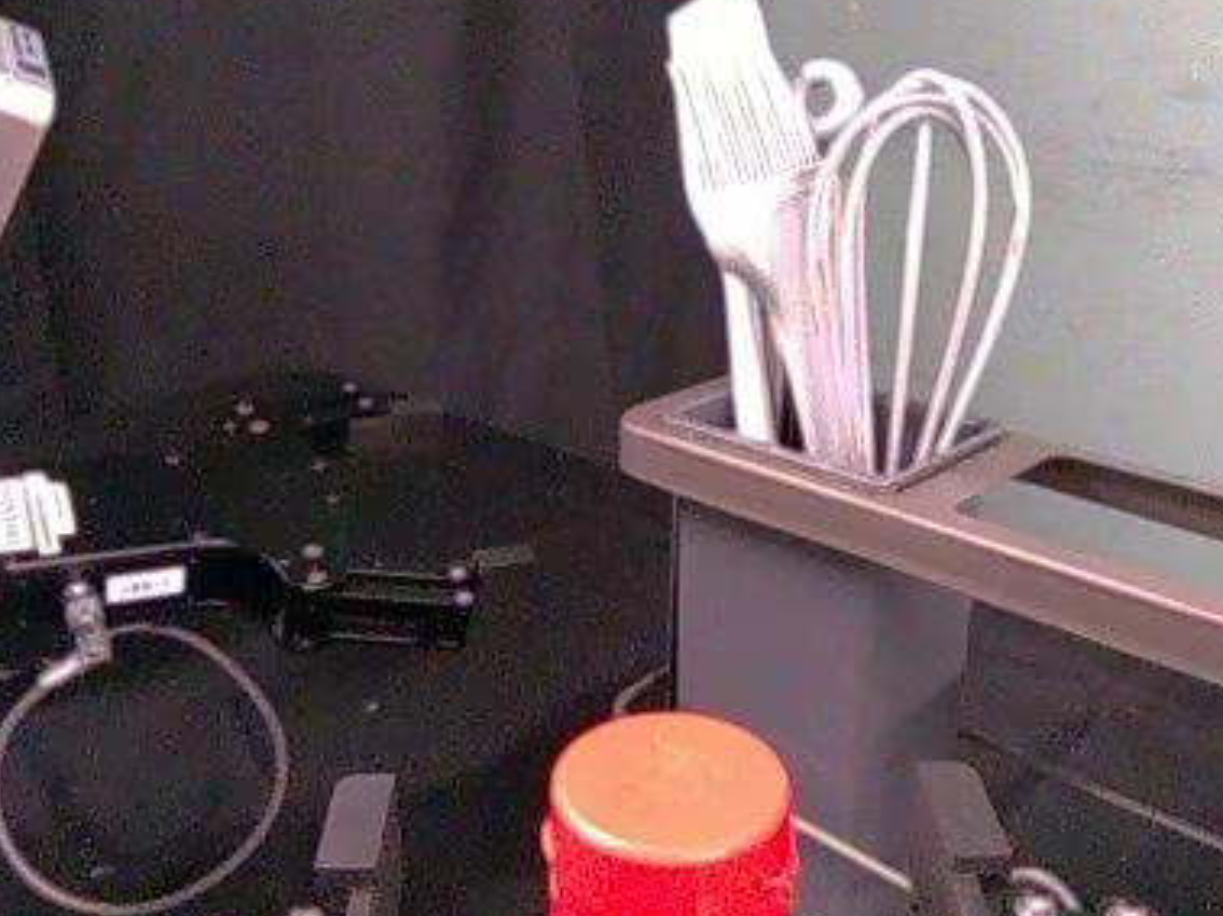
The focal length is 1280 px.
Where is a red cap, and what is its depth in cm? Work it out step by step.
Location: (668, 833)
Endpoints: (551, 865), (797, 865)
Apparent size = 797 - 551 = 246 px
True size: about 2.9 cm
Distance = focal length * true size / apparent size = 1280 * 2.9 / 246 = 15.1 cm
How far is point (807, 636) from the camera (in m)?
0.285
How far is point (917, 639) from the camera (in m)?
0.283
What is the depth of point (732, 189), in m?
0.276
